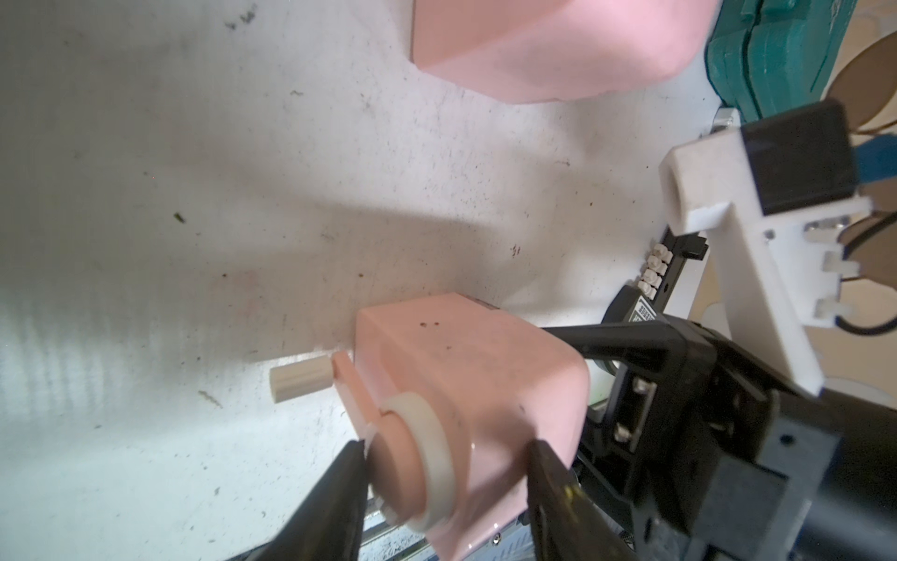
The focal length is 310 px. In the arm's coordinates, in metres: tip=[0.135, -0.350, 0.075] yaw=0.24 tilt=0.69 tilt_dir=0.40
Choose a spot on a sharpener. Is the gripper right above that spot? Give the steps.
Sharpener: pixel (465, 384)
Spot straight below the gripper: (447, 457)
Error right in the image ≈ 0.005 m
Error up in the image ≈ 0.024 m
Image right, in the arm's axes = (cos(yaw), sin(yaw)) = (cos(0.24), sin(0.24)) = (0.971, 0.238)
Image up, in the arm's axes = (-sin(yaw), cos(yaw)) = (-0.238, 0.971)
Move = error right × image right + error up × image up = 0.005 × (0.971, 0.238) + 0.024 × (-0.238, 0.971) = (-0.001, 0.024) m
Target = tip + move = (0.135, -0.350) + (-0.001, 0.024) = (0.134, -0.326) m
Length of the move = √((-0.001)² + 0.024²) = 0.024 m
Lined up (within 0.02 m)? 0.024 ≥ 0.02, so no
